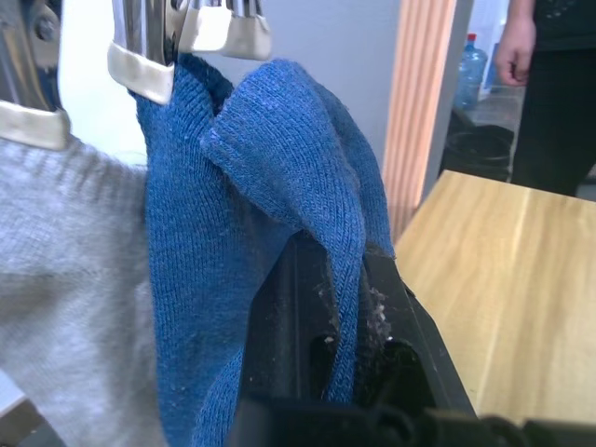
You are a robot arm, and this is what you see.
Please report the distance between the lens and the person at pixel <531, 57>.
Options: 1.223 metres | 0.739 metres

0.739 metres

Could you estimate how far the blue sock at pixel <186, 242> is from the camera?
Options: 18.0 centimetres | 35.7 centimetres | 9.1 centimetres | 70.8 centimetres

9.1 centimetres

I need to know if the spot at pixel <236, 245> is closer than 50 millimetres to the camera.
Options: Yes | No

No

